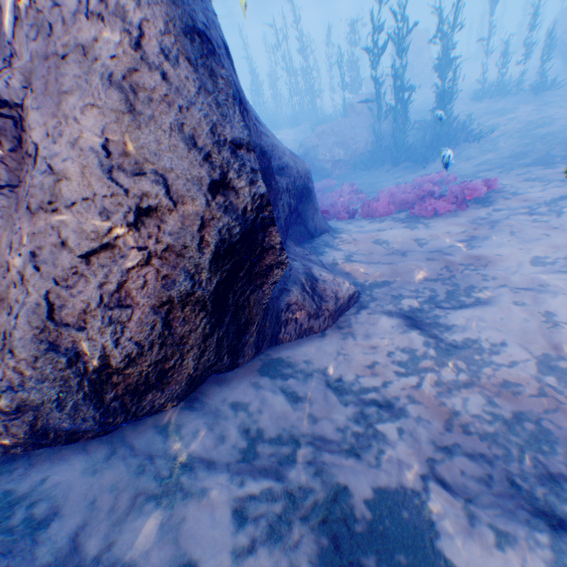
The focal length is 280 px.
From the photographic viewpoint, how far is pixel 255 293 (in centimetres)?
309

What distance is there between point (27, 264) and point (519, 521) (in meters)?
4.76

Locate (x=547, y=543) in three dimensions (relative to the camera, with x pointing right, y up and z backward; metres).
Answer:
(2.31, -2.27, -2.47)

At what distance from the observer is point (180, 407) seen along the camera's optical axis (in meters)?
3.06

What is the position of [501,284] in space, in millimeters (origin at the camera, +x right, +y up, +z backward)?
(3909, -24, -5074)

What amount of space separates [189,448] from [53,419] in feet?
3.87

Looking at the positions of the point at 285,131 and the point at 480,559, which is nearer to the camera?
the point at 480,559

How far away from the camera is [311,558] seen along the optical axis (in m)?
2.20

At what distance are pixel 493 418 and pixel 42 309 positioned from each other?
4727 millimetres

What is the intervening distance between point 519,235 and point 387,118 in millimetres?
13522

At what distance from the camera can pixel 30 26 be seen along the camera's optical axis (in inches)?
87.4

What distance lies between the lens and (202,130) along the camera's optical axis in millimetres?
2297

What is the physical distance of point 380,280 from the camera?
5754 mm

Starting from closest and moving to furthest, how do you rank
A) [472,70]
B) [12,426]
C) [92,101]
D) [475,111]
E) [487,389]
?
[92,101]
[12,426]
[487,389]
[475,111]
[472,70]

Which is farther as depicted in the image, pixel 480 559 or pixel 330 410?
pixel 330 410

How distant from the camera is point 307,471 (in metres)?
2.73

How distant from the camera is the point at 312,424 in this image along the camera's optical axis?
3166 millimetres

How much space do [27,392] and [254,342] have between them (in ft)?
6.79

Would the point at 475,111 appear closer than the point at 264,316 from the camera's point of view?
No

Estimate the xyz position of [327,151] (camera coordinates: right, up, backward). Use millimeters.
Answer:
(2504, 7563, -16188)

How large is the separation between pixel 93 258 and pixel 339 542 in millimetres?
3006

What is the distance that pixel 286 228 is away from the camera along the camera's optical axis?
5223 mm

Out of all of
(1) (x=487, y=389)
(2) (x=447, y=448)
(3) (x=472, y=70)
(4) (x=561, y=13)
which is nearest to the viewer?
(2) (x=447, y=448)
